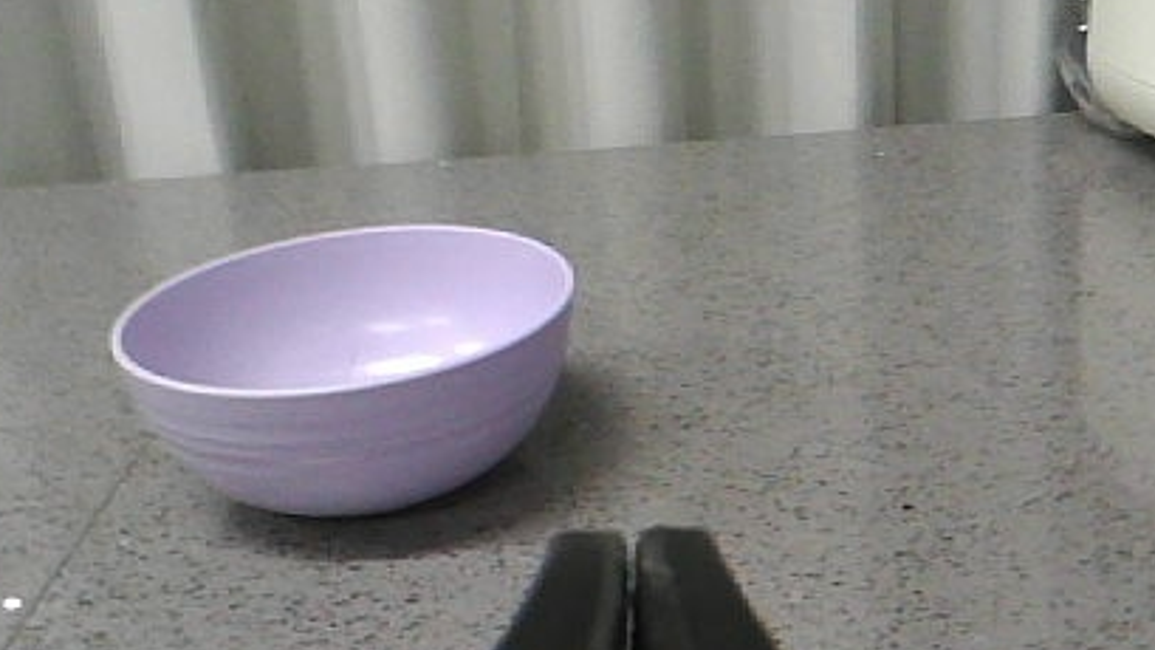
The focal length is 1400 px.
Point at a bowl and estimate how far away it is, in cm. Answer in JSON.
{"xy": [405, 312], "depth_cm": 47.3}
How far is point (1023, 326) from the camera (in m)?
0.507
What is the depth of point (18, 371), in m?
0.535
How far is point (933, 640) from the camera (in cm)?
33.2
